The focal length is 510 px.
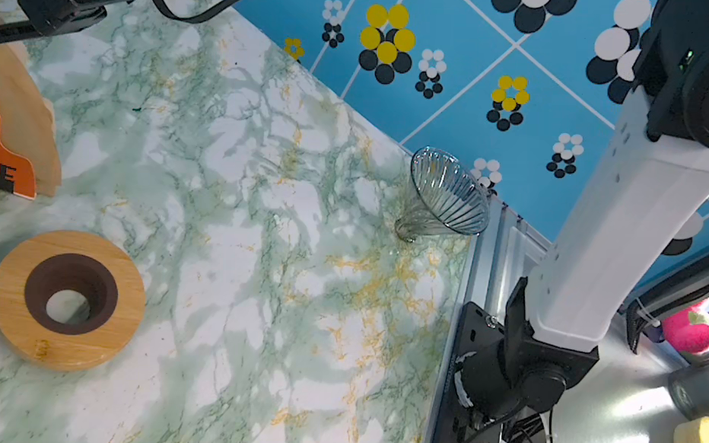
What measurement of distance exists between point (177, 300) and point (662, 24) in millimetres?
380

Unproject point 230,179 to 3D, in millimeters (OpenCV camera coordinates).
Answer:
(-129, -41, 521)

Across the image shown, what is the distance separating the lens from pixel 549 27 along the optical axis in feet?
2.081

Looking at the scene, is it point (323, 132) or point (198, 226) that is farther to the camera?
point (323, 132)

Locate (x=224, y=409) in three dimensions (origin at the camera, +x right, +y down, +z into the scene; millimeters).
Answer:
(-103, 139, 394)

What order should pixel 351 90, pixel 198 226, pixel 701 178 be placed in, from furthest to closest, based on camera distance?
pixel 351 90 → pixel 198 226 → pixel 701 178

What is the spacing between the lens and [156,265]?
0.426 metres

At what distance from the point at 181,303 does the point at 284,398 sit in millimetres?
116

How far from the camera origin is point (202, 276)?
0.444 meters

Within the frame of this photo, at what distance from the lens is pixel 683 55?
11.27 inches

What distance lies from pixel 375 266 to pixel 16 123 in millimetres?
364

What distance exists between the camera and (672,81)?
0.965 feet

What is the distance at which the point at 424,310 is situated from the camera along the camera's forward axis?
22.75 inches

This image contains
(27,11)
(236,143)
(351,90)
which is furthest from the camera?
(351,90)

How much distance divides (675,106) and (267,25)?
0.575m

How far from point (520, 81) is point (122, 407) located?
57.9cm

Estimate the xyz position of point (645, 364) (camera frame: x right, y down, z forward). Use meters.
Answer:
(0.414, 0.195, 0.763)

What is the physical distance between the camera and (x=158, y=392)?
0.372m

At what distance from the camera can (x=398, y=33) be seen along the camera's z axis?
2.270 feet

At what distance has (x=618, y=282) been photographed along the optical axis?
1.278ft

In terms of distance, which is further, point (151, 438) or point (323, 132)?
point (323, 132)

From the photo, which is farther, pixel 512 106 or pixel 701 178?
pixel 512 106

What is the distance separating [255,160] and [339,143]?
13.6 centimetres
